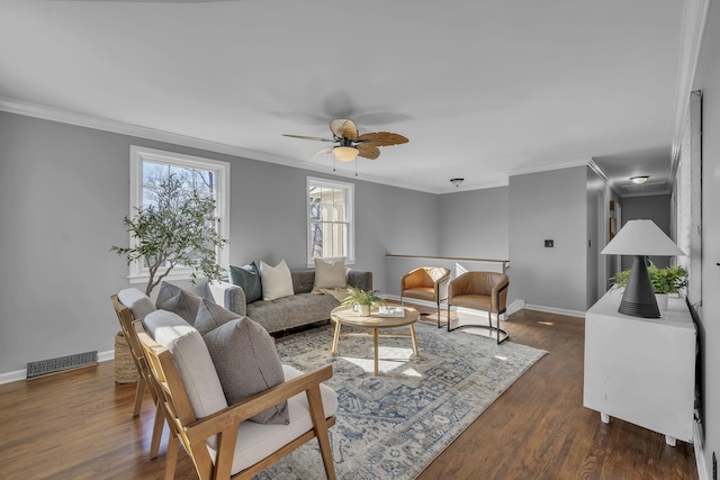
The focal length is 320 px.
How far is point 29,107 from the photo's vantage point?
9.55ft

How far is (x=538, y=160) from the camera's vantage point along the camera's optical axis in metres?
4.96

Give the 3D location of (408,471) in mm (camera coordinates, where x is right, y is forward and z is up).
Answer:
(259, 1713, -1224)

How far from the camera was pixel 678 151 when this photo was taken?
4039 mm

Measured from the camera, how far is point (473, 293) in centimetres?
445

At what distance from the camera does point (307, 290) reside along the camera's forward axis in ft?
15.6

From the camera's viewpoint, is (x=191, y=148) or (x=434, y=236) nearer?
(x=191, y=148)

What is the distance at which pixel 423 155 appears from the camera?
4770mm

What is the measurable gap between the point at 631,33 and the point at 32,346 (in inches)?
206

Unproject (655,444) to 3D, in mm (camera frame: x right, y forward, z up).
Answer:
(1778, 1952, -1233)

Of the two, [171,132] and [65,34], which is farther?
[171,132]

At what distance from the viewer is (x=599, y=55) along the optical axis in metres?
2.17

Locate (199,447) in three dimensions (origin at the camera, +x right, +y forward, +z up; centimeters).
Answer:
(-57, 116, -74)

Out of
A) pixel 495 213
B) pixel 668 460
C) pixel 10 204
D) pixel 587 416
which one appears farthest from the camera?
pixel 495 213

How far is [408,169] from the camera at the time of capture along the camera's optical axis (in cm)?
570

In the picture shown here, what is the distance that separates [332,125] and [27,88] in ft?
8.07

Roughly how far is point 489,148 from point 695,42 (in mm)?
2486

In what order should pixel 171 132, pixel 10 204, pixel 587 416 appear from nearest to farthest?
pixel 587 416 → pixel 10 204 → pixel 171 132

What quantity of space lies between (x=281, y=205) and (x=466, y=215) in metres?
4.73

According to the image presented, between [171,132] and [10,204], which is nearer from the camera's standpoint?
[10,204]

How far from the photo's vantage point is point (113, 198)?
11.1 feet

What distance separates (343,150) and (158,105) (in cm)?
173

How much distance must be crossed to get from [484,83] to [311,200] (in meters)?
3.41
